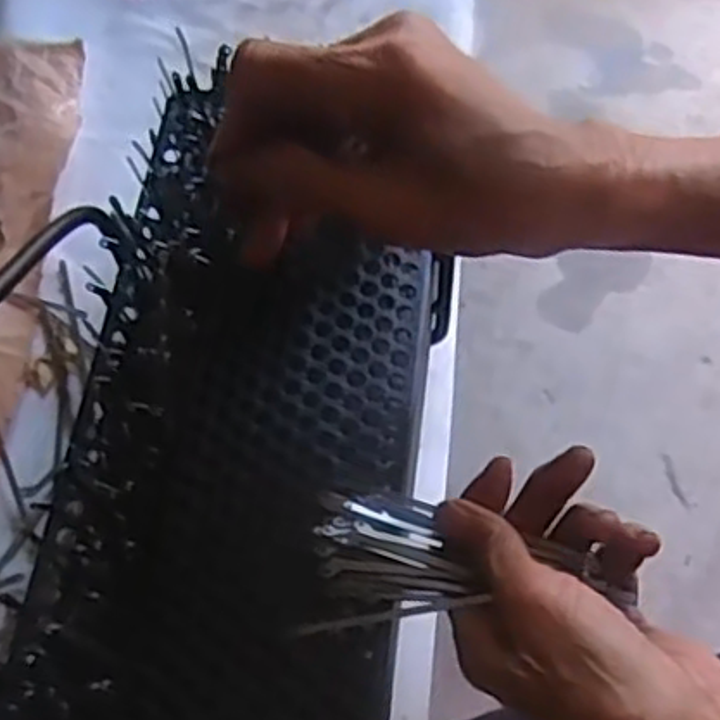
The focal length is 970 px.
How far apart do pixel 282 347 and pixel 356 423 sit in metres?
0.05

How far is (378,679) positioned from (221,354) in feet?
0.51

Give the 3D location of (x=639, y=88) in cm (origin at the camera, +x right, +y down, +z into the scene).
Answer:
(43.8, -42.1, 153.0)

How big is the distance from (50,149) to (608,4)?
4.100 ft

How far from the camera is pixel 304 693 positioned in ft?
1.16

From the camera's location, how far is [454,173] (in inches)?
12.44

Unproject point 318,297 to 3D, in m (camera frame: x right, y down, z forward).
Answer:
(-0.019, -0.028, 0.442)

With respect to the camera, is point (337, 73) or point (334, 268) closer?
point (337, 73)

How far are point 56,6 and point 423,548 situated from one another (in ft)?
1.58

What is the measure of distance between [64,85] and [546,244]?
38.5cm

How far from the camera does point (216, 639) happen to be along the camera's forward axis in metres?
0.36

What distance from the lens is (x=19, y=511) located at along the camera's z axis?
1.567ft

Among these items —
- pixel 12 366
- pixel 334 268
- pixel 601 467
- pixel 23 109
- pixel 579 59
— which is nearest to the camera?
pixel 334 268

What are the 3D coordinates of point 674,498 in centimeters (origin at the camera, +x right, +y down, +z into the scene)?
(38.1, 16.8, 115.3)

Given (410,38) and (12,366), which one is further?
(12,366)

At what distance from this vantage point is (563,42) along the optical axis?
1.54 m

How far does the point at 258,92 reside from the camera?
32.0cm

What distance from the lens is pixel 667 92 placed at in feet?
5.00

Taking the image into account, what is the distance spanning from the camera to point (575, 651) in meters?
0.30

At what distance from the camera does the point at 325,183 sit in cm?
33.2

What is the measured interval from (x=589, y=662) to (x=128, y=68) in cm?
50.7

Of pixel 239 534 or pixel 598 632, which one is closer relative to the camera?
pixel 598 632

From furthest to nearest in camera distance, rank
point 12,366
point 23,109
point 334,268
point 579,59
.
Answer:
point 579,59, point 23,109, point 12,366, point 334,268
